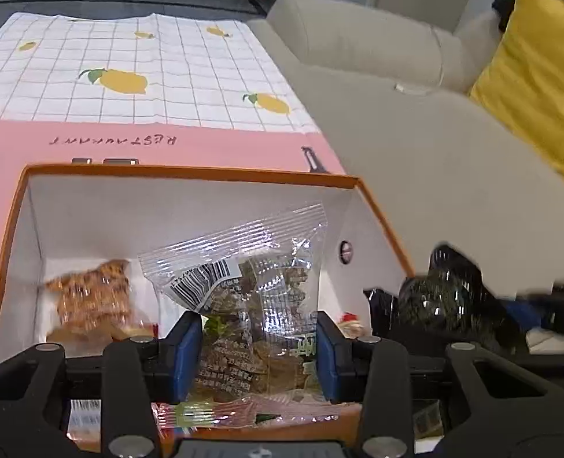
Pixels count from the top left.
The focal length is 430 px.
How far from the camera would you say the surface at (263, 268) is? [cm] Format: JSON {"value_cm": 14.7}
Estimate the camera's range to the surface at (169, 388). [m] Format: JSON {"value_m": 0.099}
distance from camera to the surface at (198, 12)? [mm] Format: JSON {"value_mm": 2244}
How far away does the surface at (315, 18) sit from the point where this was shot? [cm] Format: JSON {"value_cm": 97.1}
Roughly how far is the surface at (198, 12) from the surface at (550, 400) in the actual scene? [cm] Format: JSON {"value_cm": 258.1}
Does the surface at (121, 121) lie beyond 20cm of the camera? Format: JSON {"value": true}
